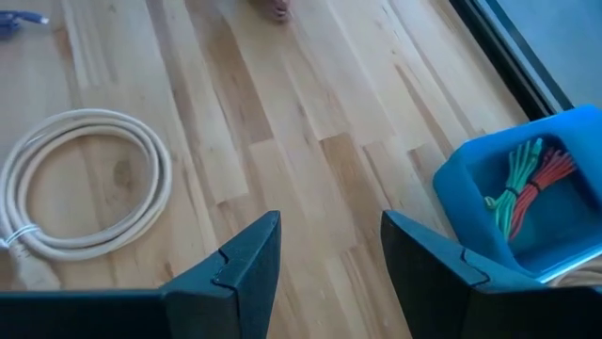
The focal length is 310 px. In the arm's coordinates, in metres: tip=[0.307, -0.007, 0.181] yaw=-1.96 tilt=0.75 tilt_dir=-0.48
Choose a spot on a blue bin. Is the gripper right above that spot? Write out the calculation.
Blue bin: pixel (557, 243)
Where the gripper would land: (300, 268)
Error right in the image ≈ 0.273 m
Error up in the image ≈ 0.028 m
Image right, in the arm's axes = (cos(yaw), sin(yaw)) = (cos(-1.96), sin(-1.96)) = (-0.379, -0.925)
Image up, in the arm's axes = (-sin(yaw), cos(yaw)) = (0.925, -0.379)
Move = error right × image right + error up × image up = 0.273 × (-0.379, -0.925) + 0.028 × (0.925, -0.379) = (-0.078, -0.263) m
Goal = tip + move = (0.307, -0.007) + (-0.078, -0.263) = (0.229, -0.270) m
Distance to move = √((-0.078)² + (-0.263)²) = 0.274 m
Lined up (within 0.02 m)? 0.274 ≥ 0.02, so no
